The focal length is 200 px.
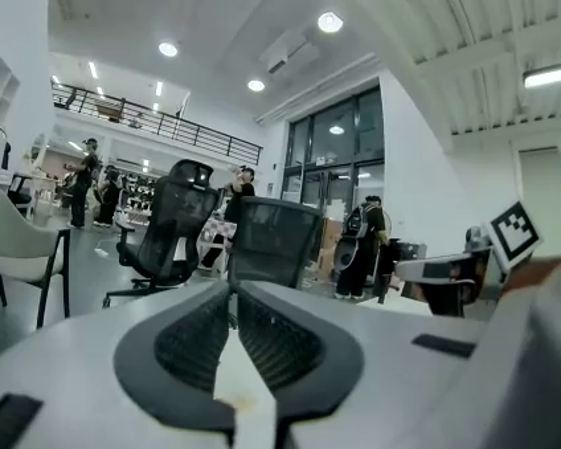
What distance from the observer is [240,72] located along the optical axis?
5.279 m

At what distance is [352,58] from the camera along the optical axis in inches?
161.97

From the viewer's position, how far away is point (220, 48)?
4.296 meters

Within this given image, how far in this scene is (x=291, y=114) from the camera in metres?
6.156

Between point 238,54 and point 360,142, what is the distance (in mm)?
4401

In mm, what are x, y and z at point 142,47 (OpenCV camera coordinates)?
(-3947, -5298, 3535)

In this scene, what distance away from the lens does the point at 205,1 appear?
2.751m

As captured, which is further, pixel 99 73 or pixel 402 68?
pixel 99 73

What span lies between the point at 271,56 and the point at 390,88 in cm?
313.5

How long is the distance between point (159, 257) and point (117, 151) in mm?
5747

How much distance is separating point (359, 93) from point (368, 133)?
1.231m

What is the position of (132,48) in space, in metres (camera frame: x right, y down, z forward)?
(-4.265, -5.291, 3.453)

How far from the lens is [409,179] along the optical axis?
11.311 ft

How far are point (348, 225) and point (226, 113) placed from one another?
5932 mm

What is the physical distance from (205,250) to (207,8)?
575.5 cm

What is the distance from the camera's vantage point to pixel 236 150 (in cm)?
671.7

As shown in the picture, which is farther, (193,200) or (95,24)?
(95,24)

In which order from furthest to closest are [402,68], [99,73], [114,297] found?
[99,73] → [402,68] → [114,297]

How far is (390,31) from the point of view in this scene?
107.4 centimetres

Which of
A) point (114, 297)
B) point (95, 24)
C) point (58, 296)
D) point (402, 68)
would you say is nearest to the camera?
point (58, 296)

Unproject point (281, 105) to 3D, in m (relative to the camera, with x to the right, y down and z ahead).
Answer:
(0.170, -3.929, 5.965)

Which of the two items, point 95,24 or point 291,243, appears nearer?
point 291,243

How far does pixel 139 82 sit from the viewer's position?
4457 mm
